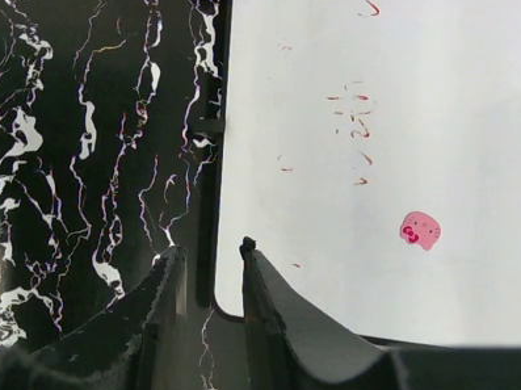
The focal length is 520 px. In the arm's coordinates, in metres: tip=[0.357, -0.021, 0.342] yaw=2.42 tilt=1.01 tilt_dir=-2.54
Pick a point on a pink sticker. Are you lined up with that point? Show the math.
Pink sticker: at (420, 229)
Where the gripper would land if lowered vertically: (79, 248)
Offset right in the image ≈ 0.230 m
Offset up in the image ≈ 0.014 m
Image right, in the arm's axes = (cos(yaw), sin(yaw)) = (cos(2.42), sin(2.42)) = (-0.751, 0.661)
Image up, in the arm's axes = (-sin(yaw), cos(yaw)) = (-0.661, -0.751)
Move = offset right × image right + offset up × image up = 0.230 × (-0.751, 0.661) + 0.014 × (-0.661, -0.751) = (-0.182, 0.142) m
New position = tip + move = (0.357, -0.021) + (-0.182, 0.142) = (0.175, 0.121) m
Length of the move = √((-0.182)² + 0.142²) = 0.231 m
Lined up (within 0.02 m)? 0.231 ≥ 0.02, so no
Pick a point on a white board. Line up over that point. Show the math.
White board: at (473, 65)
Where the gripper would land if lowered vertically: (79, 248)
Offset right in the image ≈ 0.257 m
Offset up in the image ≈ 0.134 m
Image right, in the arm's axes = (cos(yaw), sin(yaw)) = (cos(2.42), sin(2.42)) = (-0.751, 0.661)
Image up, in the arm's axes = (-sin(yaw), cos(yaw)) = (-0.661, -0.751)
Move = offset right × image right + offset up × image up = 0.257 × (-0.751, 0.661) + 0.134 × (-0.661, -0.751) = (-0.282, 0.069) m
New position = tip + move = (0.357, -0.021) + (-0.282, 0.069) = (0.075, 0.048) m
Length of the move = √((-0.282)² + 0.069²) = 0.290 m
Lined up to begin with (within 0.02 m)? 0.290 ≥ 0.02, so no
